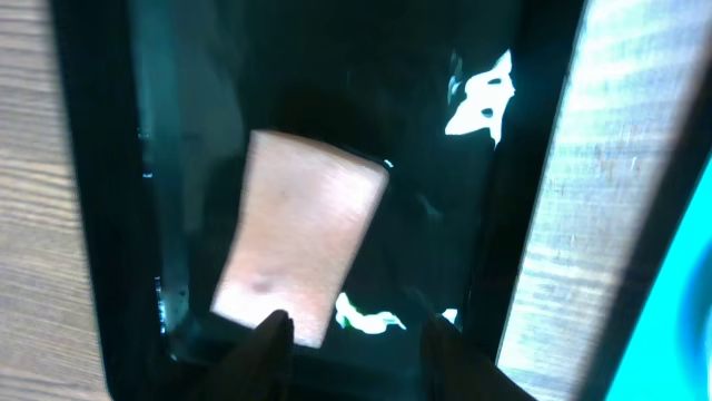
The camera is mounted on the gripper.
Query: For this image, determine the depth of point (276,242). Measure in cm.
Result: I'd estimate 15.8cm.
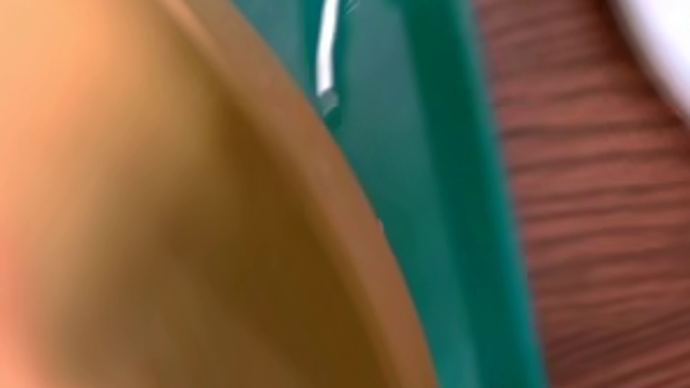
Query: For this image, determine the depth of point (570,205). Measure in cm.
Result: I'd estimate 20.0cm.
